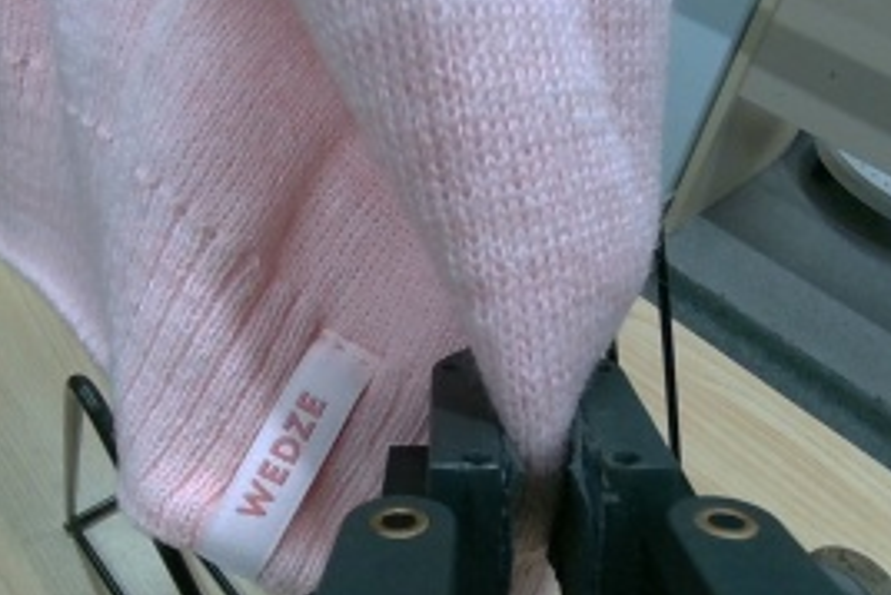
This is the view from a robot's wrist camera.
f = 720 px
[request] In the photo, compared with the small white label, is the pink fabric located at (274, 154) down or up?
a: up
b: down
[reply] a: up
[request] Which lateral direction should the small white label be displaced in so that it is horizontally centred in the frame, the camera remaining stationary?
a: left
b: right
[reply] b: right
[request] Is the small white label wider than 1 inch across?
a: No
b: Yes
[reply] a: No
